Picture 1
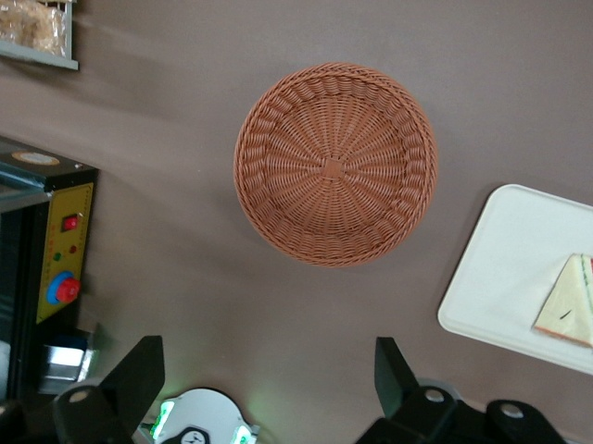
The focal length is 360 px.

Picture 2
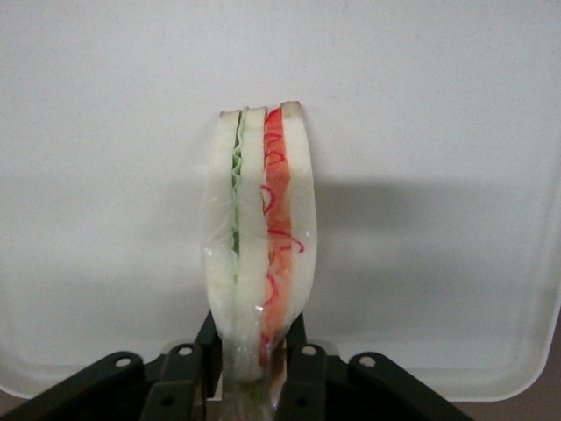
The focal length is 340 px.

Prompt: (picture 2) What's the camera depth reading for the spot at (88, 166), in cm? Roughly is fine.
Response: 20 centimeters

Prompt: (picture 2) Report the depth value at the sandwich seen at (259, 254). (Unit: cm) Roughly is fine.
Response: 14 centimeters

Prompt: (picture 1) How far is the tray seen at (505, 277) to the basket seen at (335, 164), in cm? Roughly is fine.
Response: 34 centimeters

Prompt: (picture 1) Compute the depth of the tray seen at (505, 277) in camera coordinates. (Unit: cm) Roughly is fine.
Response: 59 centimeters

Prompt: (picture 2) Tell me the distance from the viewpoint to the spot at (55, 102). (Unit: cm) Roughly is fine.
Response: 19 centimeters

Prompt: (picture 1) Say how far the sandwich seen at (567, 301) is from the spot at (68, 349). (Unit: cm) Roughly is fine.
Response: 85 centimeters

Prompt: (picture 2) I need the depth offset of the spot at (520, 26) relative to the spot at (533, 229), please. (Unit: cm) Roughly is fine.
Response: -3 centimeters

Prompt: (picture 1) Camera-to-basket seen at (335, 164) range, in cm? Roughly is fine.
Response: 55 centimeters

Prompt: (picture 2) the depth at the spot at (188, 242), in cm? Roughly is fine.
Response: 21 centimeters

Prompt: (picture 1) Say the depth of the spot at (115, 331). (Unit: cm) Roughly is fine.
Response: 70 centimeters

